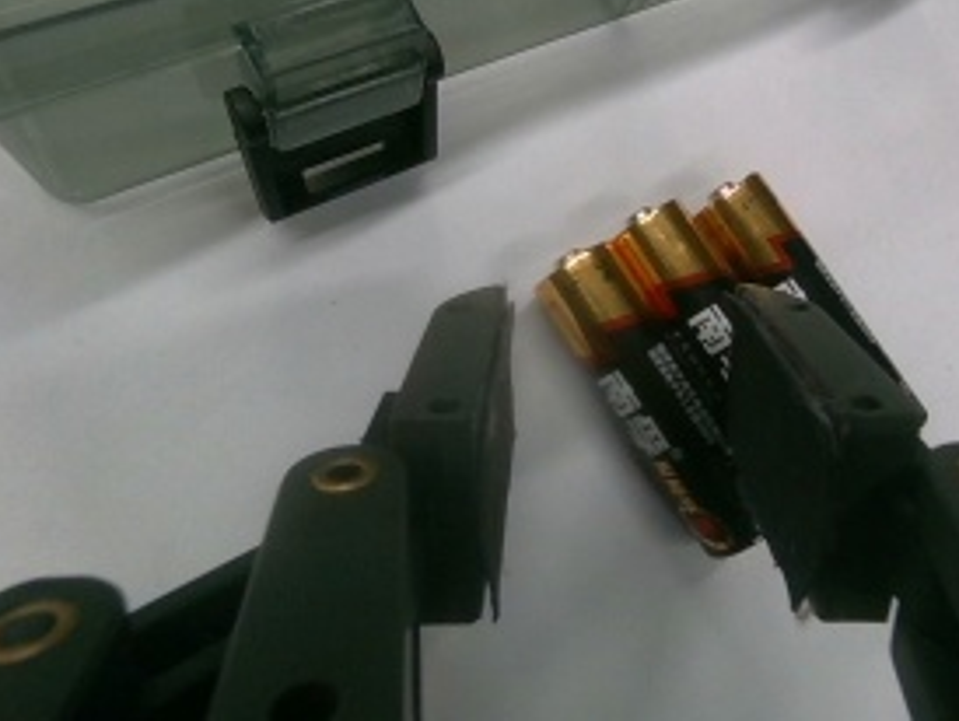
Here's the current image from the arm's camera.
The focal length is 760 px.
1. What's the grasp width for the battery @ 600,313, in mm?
12 millimetres
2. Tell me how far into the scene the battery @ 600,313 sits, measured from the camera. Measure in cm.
11.4 centimetres
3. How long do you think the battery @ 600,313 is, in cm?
4.9 centimetres
